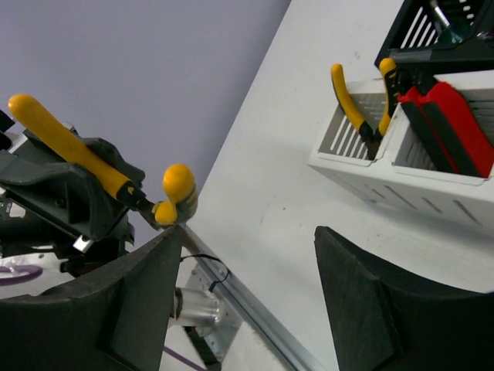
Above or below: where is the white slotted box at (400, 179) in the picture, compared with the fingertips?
Above.

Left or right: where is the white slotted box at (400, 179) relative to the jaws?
Right.

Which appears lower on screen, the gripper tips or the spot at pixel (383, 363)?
The spot at pixel (383, 363).

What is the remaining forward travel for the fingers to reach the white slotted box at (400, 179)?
9.7cm.

